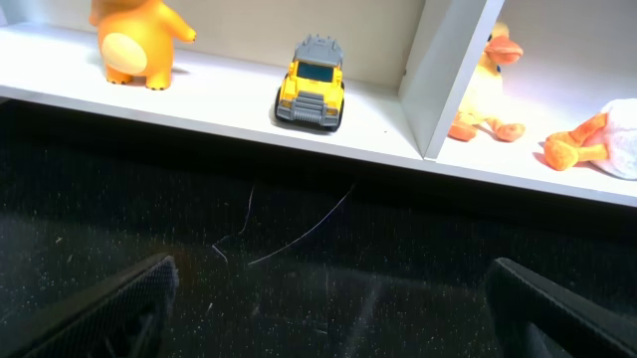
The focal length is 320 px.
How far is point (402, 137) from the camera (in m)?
0.33
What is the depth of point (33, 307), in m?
0.22
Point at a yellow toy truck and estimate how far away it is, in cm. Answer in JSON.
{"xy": [311, 97], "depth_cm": 28.2}
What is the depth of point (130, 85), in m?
0.33
